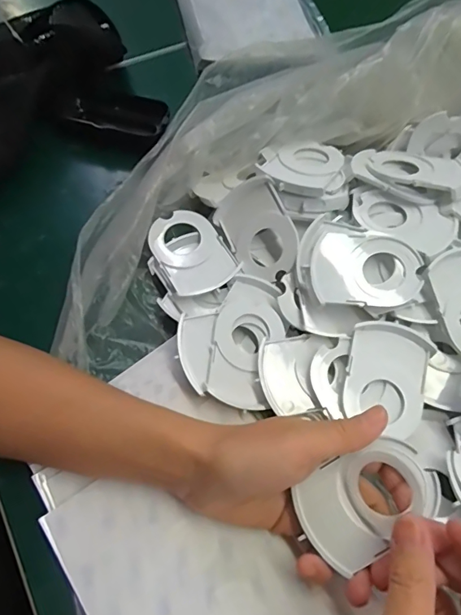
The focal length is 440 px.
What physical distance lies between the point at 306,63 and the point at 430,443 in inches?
12.55

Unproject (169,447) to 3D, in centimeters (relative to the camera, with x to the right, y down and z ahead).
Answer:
(-3.5, 8.1, 25.4)

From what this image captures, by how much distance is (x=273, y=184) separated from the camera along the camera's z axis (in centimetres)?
34.0

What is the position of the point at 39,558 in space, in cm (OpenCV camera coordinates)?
(-11.8, 15.5, 27.3)

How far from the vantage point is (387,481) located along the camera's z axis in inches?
9.93

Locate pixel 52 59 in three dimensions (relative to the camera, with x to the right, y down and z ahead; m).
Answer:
(-0.170, -0.237, 0.422)

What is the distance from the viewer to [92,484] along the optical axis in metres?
0.283

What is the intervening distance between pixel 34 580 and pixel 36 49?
1.437 ft

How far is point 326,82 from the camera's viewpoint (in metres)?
0.345

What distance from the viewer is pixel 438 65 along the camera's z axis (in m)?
0.348

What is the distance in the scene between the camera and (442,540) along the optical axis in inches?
8.46

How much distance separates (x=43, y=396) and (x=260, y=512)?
0.148m

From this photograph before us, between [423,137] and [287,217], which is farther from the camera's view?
[423,137]

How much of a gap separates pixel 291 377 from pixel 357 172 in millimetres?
172

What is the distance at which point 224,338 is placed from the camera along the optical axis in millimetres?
317

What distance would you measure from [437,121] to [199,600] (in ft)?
1.267

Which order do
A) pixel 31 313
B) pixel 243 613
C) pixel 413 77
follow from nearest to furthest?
pixel 243 613 < pixel 413 77 < pixel 31 313

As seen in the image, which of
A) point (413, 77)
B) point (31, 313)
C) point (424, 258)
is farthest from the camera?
point (31, 313)

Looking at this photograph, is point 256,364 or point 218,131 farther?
point 218,131

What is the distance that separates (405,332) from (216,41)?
0.384m

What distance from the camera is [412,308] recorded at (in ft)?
1.050

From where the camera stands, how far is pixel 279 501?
0.262 meters

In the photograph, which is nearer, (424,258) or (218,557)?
(218,557)
